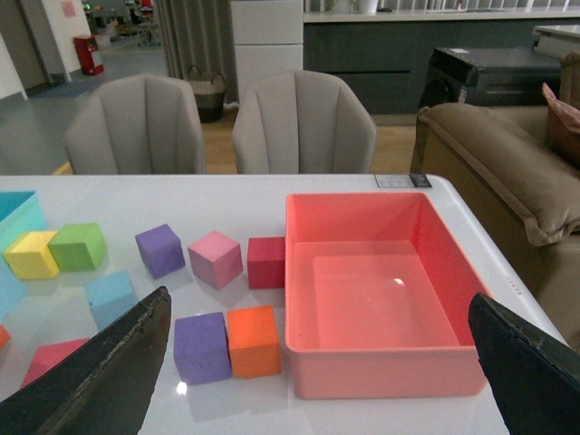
Prompt: Find the depth of the surface at (215, 403). Measure in metres.
Response: 0.425

Prompt: Does the surface at (317, 314) fall at a range of less than 0.3 m from the camera?
Response: No

Prompt: Estimate the camera's range to the surface at (458, 161). Measure in metres.
Response: 1.441

Prompt: Range to the surface at (381, 290) (metres)?
Response: 0.574

Prompt: Which one is more distant from the lens: the surface at (552, 165) or the surface at (377, 315)?
Response: surface at (552, 165)

Prompt: Quick one: depth of the surface at (328, 149) (metres)?
Response: 1.215

Prompt: Estimate the distance that separates the surface at (377, 315) and the surface at (381, 290). Measure in metres.
Response: 0.055

